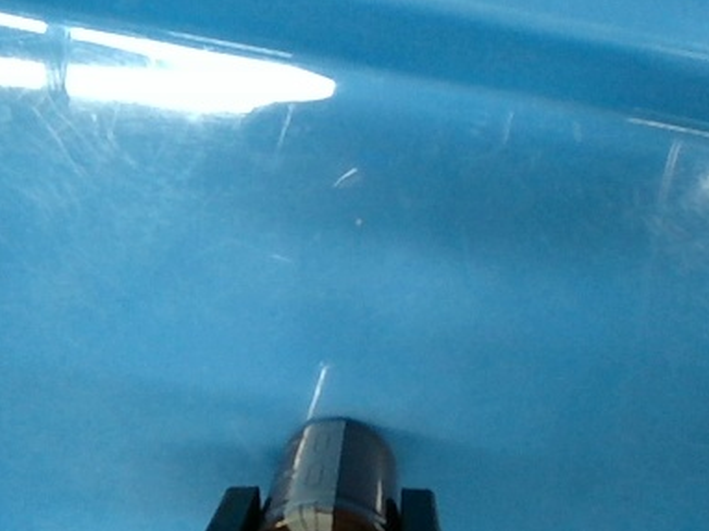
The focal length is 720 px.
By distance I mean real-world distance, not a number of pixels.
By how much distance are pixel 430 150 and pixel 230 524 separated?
0.090m

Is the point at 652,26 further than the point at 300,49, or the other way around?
the point at 300,49

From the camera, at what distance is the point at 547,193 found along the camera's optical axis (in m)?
0.162

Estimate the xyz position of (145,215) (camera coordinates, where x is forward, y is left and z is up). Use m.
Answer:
(0.168, 0.049, 0.012)

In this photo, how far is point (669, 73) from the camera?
138mm

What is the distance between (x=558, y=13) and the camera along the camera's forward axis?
129 millimetres

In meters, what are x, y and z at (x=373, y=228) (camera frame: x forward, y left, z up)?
(0.166, -0.004, 0.008)

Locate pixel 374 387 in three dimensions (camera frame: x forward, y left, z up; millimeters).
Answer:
(173, -5, -30)

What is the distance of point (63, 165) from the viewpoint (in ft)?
0.548

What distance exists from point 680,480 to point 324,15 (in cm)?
13.8

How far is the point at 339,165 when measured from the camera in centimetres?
16.4

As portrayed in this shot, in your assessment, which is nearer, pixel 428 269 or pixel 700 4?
pixel 700 4

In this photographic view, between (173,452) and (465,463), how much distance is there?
73 mm

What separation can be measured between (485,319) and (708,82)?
0.069 meters

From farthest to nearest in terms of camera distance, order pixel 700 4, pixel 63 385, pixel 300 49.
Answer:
pixel 63 385 > pixel 300 49 > pixel 700 4

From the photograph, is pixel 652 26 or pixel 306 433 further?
pixel 306 433

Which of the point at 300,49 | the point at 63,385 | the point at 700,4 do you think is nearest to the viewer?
the point at 700,4

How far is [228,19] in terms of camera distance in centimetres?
15.1

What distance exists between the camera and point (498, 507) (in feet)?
0.584

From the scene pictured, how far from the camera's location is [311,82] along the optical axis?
0.160 meters

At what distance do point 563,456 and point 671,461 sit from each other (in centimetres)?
2.7

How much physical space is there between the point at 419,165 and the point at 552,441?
0.075 meters

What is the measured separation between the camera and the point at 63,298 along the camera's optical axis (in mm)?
173
